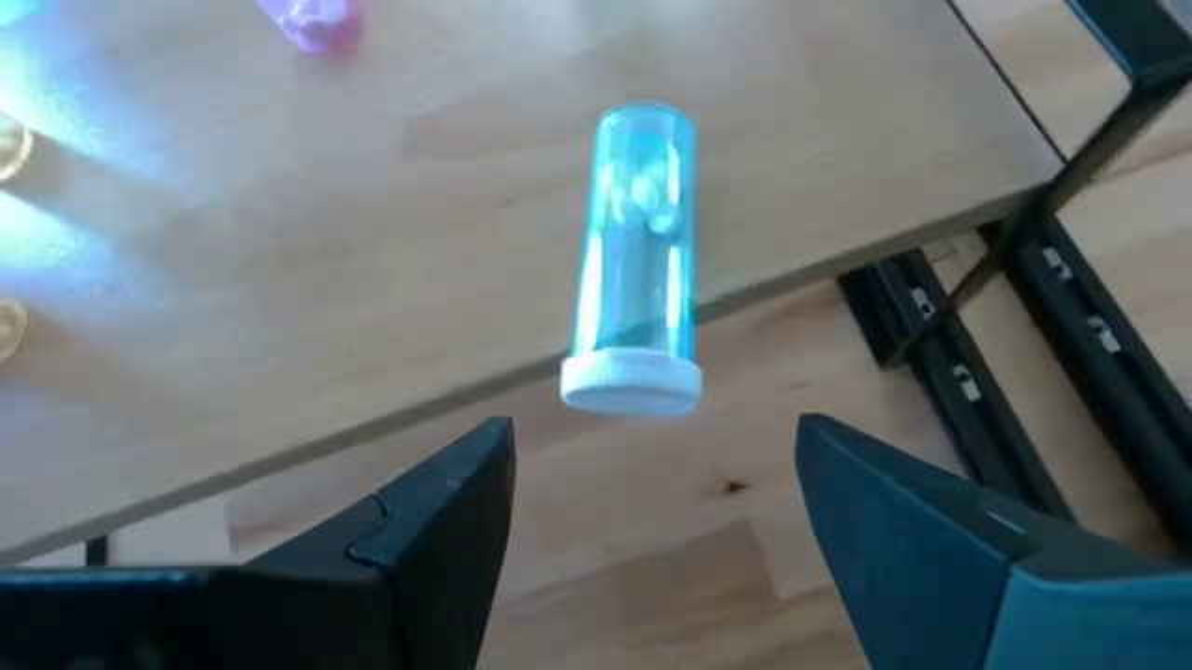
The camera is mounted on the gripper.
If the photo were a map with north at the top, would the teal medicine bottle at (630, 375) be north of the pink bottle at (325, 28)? no
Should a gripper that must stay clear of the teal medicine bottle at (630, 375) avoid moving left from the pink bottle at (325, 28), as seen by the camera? no
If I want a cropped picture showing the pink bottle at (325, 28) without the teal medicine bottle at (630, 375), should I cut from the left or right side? right
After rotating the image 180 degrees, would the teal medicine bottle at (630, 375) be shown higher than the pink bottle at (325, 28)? yes
